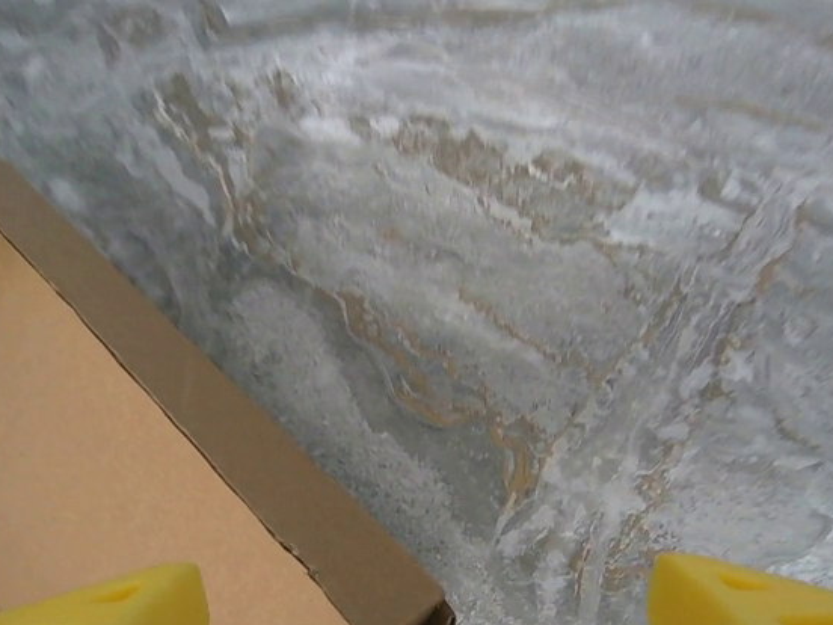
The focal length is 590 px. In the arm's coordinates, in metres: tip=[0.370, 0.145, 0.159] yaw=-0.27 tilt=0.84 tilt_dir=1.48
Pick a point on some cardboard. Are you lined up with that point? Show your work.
Cardboard: at (101, 453)
Going straight down, the gripper lands at: (499, 593)
Error right in the image ≈ -0.151 m
Error up in the image ≈ 0.055 m
Image right, in the arm's axes = (cos(yaw), sin(yaw)) = (cos(-0.27), sin(-0.27)) = (0.964, -0.267)
Image up, in the arm's axes = (-sin(yaw), cos(yaw)) = (0.267, 0.964)
Move = error right × image right + error up × image up = -0.151 × (0.964, -0.267) + 0.055 × (0.267, 0.964) = (-0.131, 0.093) m
Target = tip + move = (0.370, 0.145) + (-0.131, 0.093) = (0.239, 0.238) m
Length of the move = √((-0.131)² + 0.093²) = 0.161 m
Lined up (within 0.02 m)? 0.161 ≥ 0.02, so no
